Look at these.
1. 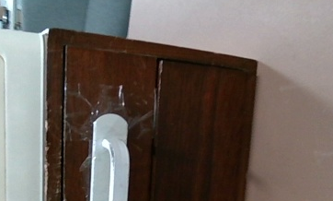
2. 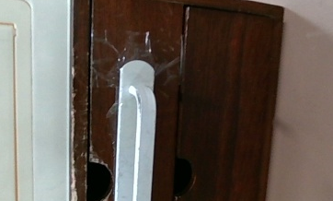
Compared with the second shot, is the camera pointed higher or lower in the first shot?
Higher
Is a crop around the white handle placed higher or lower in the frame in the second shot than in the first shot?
Higher
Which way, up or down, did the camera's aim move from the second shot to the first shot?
Up
